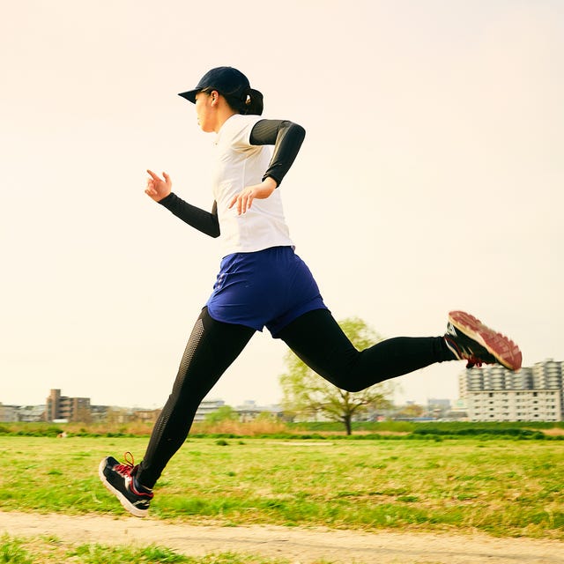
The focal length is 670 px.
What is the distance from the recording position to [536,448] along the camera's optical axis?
18.3 m

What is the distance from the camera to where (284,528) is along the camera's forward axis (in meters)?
5.27

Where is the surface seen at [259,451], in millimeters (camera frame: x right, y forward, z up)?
(-554, 16578, -4182)

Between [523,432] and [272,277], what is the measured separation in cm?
3367

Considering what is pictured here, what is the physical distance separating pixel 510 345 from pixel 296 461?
336 inches

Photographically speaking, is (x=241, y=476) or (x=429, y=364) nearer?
(x=429, y=364)

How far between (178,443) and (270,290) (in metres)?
1.04

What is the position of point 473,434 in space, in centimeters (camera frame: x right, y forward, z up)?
(989, 3469, -784)

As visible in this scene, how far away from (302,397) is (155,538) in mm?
39813

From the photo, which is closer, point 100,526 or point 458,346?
point 458,346

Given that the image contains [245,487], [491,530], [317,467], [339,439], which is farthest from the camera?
[339,439]

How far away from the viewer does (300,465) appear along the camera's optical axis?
34.0ft

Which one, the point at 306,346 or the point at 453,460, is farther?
the point at 453,460

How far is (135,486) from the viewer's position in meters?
3.94

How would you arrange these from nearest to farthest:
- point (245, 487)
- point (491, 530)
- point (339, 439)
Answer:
point (491, 530) → point (245, 487) → point (339, 439)

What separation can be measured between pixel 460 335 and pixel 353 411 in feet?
138

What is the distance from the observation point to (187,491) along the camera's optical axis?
748cm

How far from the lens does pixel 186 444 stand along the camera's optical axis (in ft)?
74.7

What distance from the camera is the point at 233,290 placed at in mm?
3648

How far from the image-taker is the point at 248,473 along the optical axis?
9219mm

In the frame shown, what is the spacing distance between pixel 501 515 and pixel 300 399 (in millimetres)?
38939

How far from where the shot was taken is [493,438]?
30.6m

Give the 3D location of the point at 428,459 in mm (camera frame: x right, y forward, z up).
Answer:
(2537, 11625, -3070)
